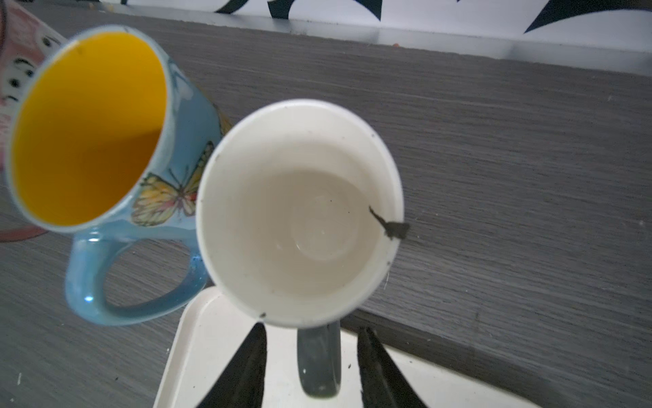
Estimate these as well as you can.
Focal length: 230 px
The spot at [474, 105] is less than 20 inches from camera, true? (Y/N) Y
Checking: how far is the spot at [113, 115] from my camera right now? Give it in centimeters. 11.8 centimeters
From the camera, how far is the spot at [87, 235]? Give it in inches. 3.5 inches
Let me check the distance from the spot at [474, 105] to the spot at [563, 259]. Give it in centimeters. 11.9 centimeters
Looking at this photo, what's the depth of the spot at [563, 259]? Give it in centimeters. 15.3 centimeters
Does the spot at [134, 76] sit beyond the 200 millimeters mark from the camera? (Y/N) N
